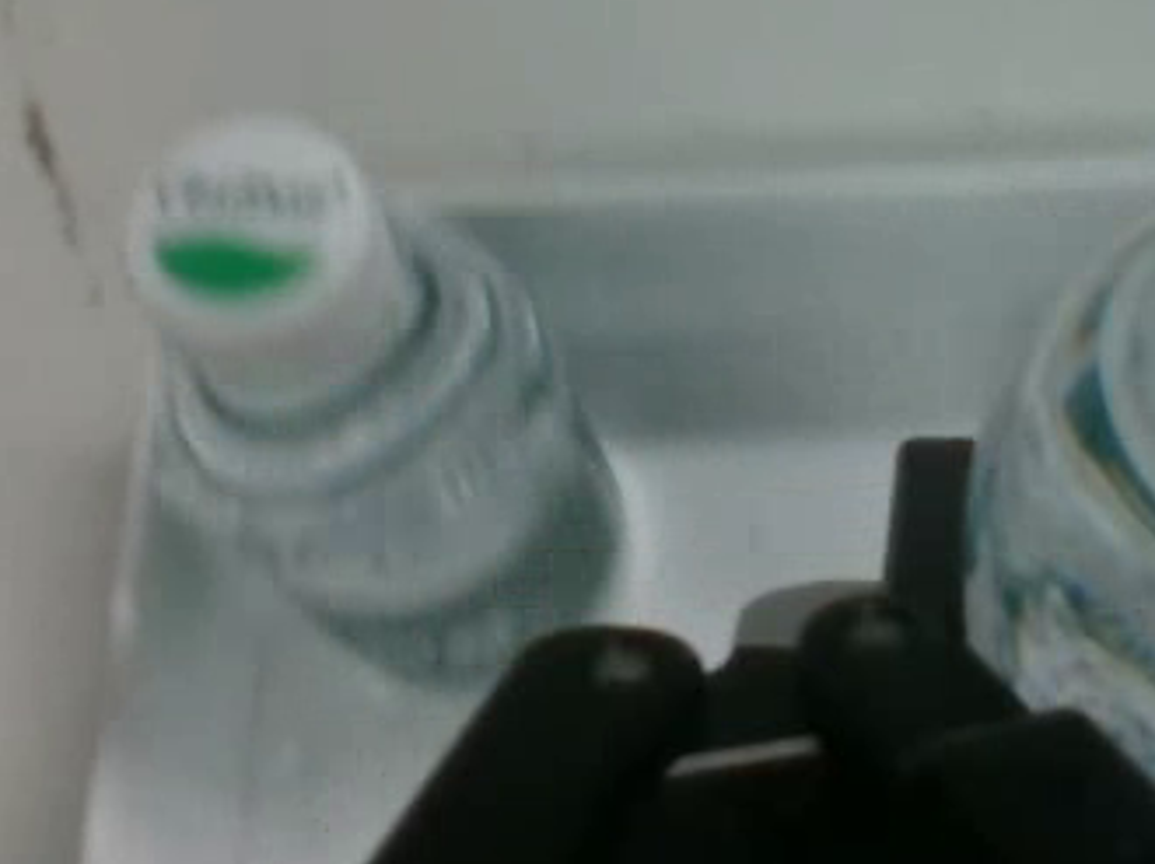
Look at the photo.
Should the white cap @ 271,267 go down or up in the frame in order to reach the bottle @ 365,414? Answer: down
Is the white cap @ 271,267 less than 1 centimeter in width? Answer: no
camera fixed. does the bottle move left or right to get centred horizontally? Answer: right
